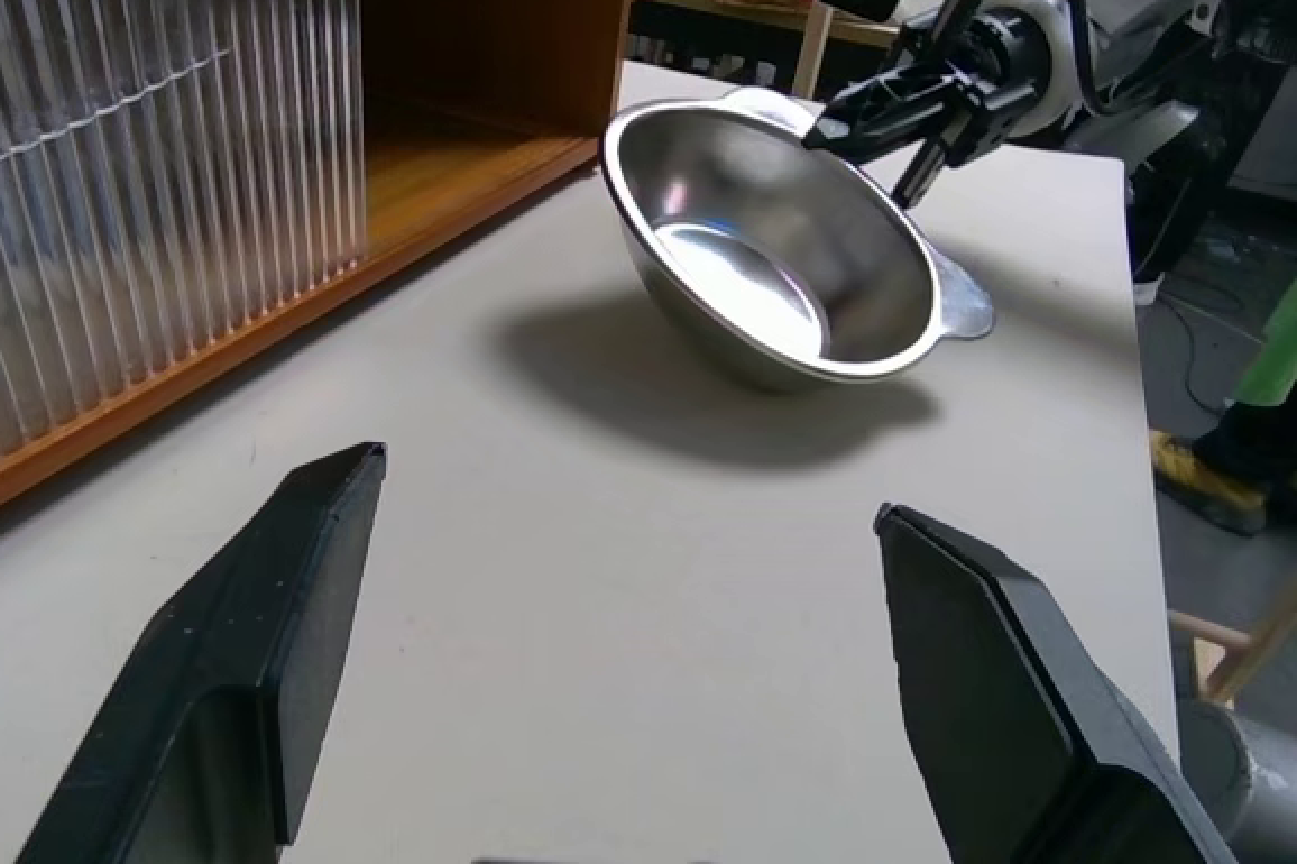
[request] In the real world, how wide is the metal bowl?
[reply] approximately 0.140 metres
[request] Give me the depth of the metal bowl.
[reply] approximately 0.372 metres
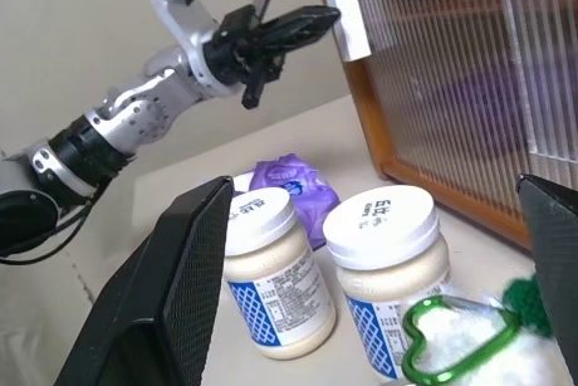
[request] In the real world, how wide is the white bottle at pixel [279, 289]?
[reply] approximately 0.050 metres
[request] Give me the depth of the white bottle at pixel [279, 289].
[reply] approximately 0.281 metres
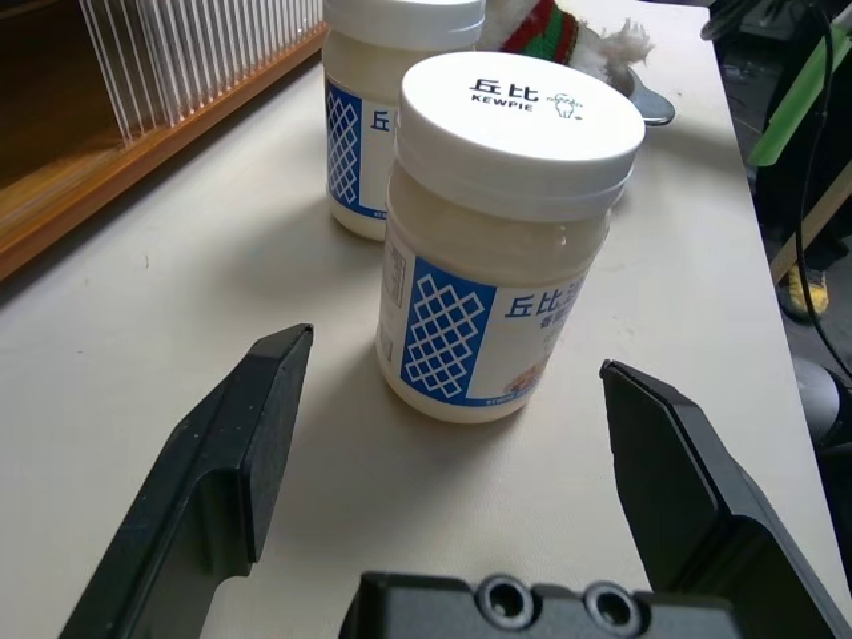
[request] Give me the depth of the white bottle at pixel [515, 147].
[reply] approximately 0.115 metres
